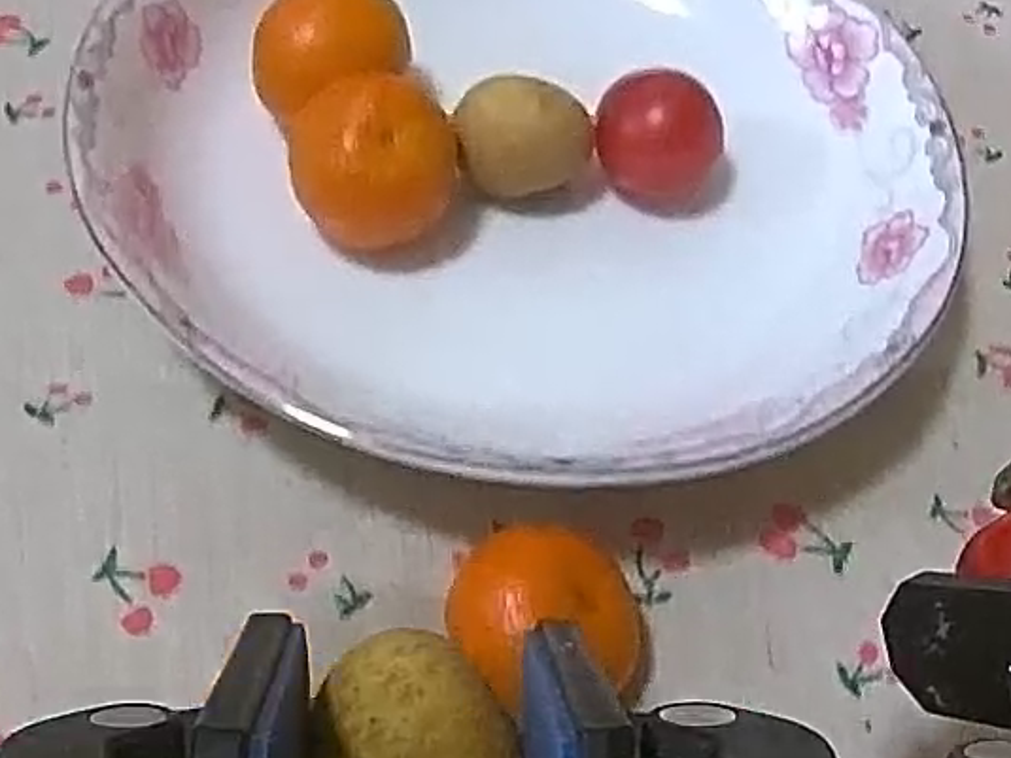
If the yellow-green oval fruit located at (407, 726) and the small red tomato located at (658, 131) traded places in a tray, with the yellow-green oval fruit located at (407, 726) moving to where the small red tomato located at (658, 131) is, which way in the image would the yellow-green oval fruit located at (407, 726) move, right or left?
right
In a depth map from this camera where larger values mean farther, would the small red tomato located at (658, 131) have a larger value than the yellow-green oval fruit located at (407, 726)?
yes
If the yellow-green oval fruit located at (407, 726) is tapped gently on its right side as the camera sees it, so it shifts a bit, are the small red tomato located at (658, 131) and the yellow-green oval fruit located at (407, 726) further apart or closer together afterwards?
further apart
Sweeping your gaze up the frame from its lower edge, which would you notice first, the yellow-green oval fruit located at (407, 726) or the small red tomato located at (658, 131)?
the yellow-green oval fruit
